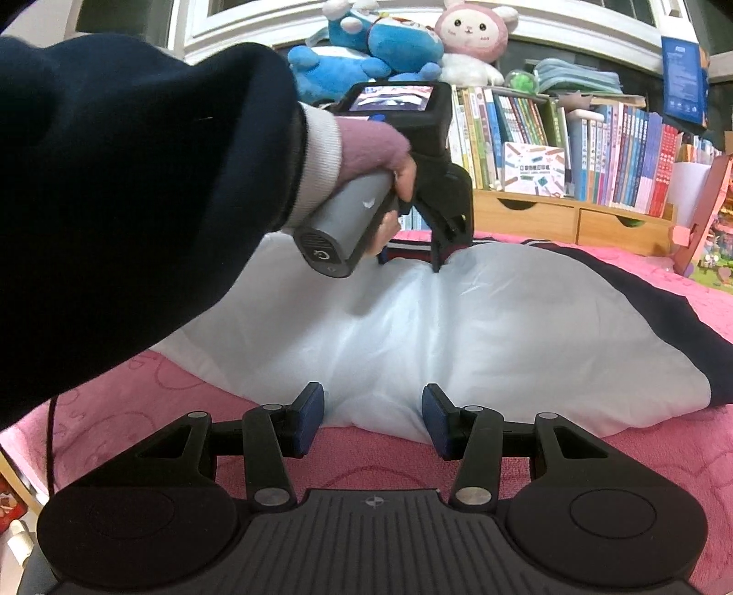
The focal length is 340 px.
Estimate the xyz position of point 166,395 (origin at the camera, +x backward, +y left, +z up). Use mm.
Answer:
(-173, 123, -48)

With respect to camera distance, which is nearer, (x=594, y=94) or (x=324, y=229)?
(x=324, y=229)

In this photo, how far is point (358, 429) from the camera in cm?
15.9

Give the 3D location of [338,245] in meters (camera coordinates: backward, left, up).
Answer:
(-0.173, 0.019, 0.035)

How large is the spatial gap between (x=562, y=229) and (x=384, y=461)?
0.569 metres

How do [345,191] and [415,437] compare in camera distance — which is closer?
[415,437]

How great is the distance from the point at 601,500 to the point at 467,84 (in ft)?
2.332

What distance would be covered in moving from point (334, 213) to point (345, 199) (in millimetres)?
12

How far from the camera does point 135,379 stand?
184 mm

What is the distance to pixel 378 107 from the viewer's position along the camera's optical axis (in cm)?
21.8

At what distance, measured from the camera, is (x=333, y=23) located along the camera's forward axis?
48.4 centimetres

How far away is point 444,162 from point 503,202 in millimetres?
378

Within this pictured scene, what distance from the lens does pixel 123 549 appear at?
3.4cm

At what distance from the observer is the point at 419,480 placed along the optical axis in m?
0.130

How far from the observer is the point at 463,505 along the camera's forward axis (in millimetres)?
55

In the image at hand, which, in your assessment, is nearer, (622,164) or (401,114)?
(401,114)

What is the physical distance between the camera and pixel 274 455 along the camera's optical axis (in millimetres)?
71
